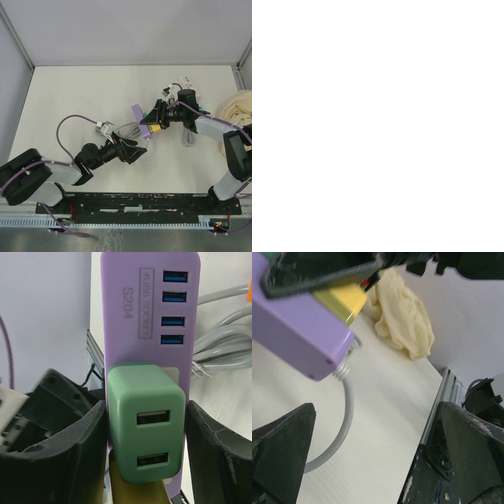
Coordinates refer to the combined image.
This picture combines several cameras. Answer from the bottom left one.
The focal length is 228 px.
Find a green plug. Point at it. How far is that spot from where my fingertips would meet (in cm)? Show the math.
Where the fingertips would meet: at (148, 404), depth ≈ 15.0 cm
Green plug: at (147, 420), depth ≈ 9.7 cm
Ahead = object depth − fingertip depth = 9.7 − 15.0 = -5.3 cm
Right of the fingertips ≈ 0.0 cm
Down from the fingertips ≈ 0.1 cm
Total distance = √(ahead² + right² + down²) = √((-5.3)² + 0.0² + 0.1²) = 5.3 cm
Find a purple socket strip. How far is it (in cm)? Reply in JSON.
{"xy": [149, 314], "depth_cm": 11.3}
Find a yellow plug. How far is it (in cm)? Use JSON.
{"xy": [131, 490], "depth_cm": 10.4}
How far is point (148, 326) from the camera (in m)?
0.115
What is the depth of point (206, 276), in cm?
25.3
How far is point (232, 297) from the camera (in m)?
0.225
